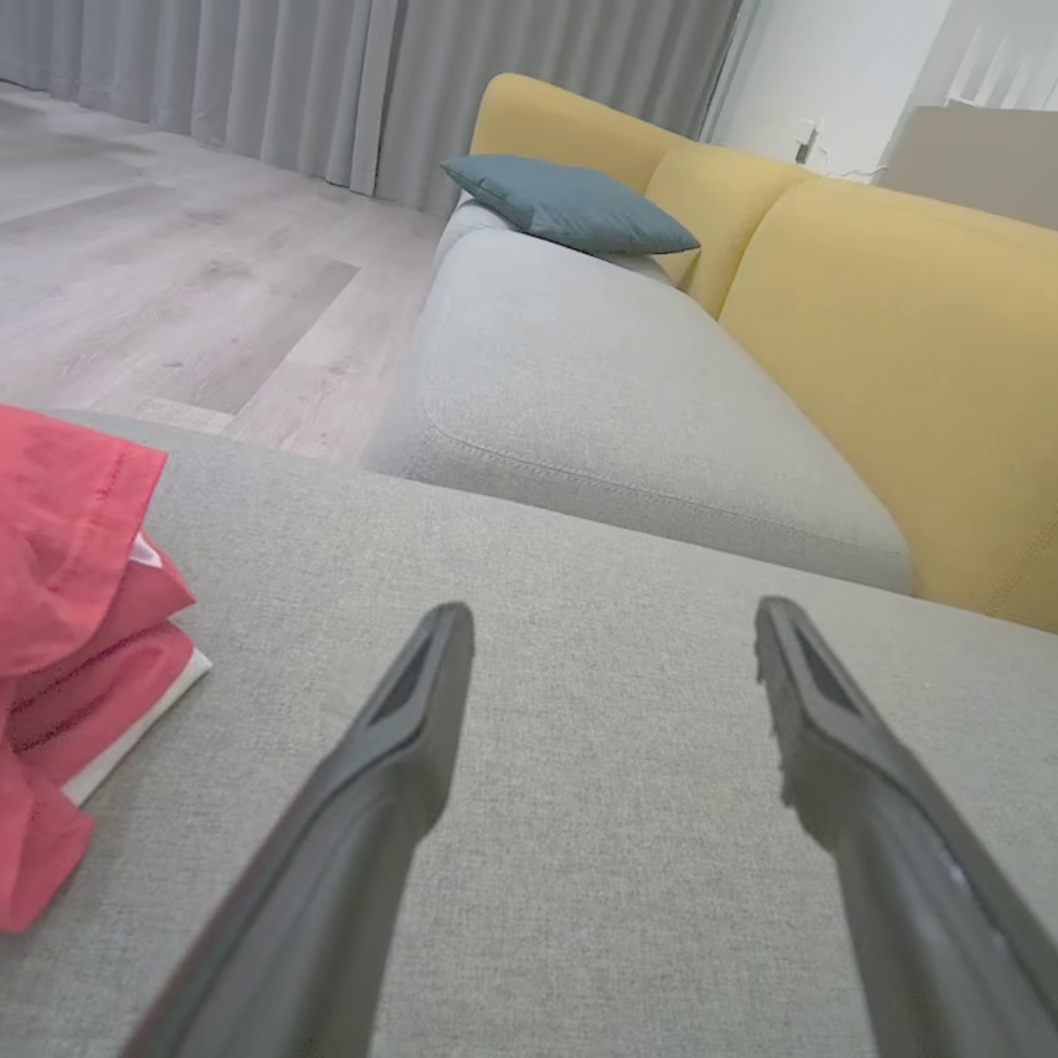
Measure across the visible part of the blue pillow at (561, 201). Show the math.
True size ≈ 65.2 cm
Endpoints: (443, 163), (697, 245)
Apparent size = √((697 - 443)² + (245 - 163)²) = 267 px
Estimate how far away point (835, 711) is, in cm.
8.2
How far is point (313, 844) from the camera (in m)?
0.07
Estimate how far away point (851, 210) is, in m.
1.21
